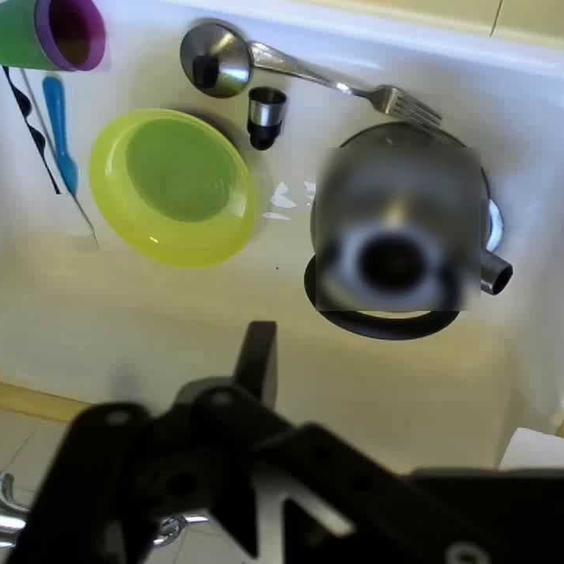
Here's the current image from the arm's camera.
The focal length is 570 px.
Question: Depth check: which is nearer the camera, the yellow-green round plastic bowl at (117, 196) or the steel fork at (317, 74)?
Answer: The steel fork.

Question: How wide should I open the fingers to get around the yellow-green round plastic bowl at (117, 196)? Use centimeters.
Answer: Roughly 18.8 cm.

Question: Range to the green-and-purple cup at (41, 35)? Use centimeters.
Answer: Roughly 53.5 cm.

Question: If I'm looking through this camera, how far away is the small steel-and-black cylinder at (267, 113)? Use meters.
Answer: Roughly 0.566 m.

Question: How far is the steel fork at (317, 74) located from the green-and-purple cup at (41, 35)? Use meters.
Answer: Roughly 0.259 m.

